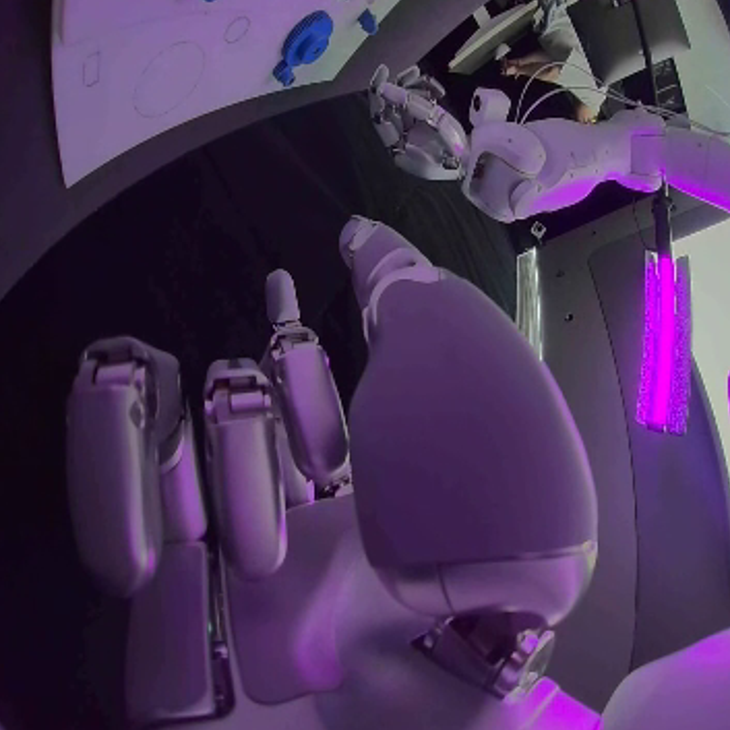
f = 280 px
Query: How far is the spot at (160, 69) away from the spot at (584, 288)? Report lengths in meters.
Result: Roughly 2.602 m in a straight line.
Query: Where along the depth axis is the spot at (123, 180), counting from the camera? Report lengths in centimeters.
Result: Estimated at 18.8 cm.
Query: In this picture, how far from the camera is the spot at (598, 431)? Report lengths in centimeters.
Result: I'd say 130.4 cm.
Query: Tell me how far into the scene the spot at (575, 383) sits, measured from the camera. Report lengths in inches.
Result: That's 61.2 in.
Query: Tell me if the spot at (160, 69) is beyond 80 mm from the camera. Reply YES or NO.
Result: YES
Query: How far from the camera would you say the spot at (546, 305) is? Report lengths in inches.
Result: Approximately 80.5 in.
